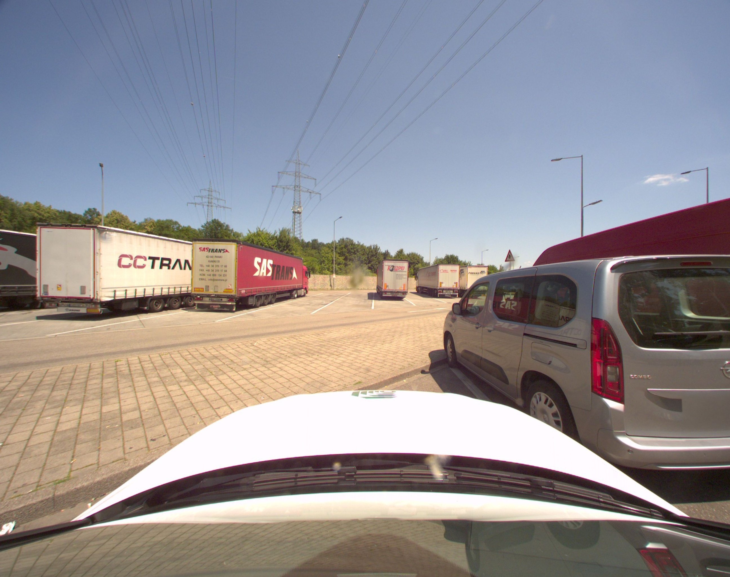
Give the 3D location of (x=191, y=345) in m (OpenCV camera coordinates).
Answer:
(-4.56, 1.47, 6.97)

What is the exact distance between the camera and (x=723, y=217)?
3.14 meters

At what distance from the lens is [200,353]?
18.6ft

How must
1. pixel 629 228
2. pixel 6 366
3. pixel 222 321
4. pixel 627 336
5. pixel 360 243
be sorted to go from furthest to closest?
pixel 360 243
pixel 222 321
pixel 6 366
pixel 629 228
pixel 627 336

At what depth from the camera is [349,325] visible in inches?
415

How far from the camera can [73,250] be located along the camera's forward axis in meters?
11.4

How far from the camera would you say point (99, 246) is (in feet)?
37.8

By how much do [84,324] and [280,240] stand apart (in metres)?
35.3

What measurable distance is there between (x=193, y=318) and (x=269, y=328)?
18.1 feet

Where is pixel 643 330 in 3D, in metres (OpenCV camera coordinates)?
(2.03, 0.32, 2.03)

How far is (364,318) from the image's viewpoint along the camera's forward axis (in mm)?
12991

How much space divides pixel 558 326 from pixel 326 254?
51605 millimetres

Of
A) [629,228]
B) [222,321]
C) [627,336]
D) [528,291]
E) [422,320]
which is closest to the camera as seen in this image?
[627,336]

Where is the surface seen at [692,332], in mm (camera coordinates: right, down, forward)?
(2353, 324, 1990)

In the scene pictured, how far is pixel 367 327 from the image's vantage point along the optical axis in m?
9.14

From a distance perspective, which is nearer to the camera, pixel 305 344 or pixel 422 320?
pixel 305 344

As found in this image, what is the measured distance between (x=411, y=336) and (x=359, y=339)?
1.52 m

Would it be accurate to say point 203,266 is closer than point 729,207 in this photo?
No

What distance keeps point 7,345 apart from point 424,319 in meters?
12.7

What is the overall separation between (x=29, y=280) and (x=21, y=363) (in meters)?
14.2

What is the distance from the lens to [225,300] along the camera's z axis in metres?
15.3

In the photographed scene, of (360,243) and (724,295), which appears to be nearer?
(724,295)

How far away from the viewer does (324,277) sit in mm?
47972
